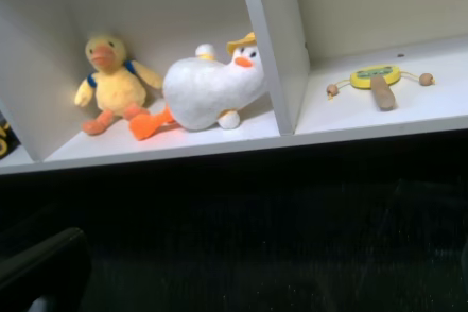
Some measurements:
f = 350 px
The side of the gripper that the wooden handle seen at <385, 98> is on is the right.
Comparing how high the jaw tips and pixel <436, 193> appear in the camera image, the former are lower.
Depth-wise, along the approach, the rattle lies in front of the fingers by 27.7 centimetres.
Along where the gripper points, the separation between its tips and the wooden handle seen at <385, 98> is 22.9 centimetres.
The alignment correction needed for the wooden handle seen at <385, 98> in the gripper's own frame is 11.6 centimetres to the right and 4.8 centimetres down.
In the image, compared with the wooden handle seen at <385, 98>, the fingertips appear lower.
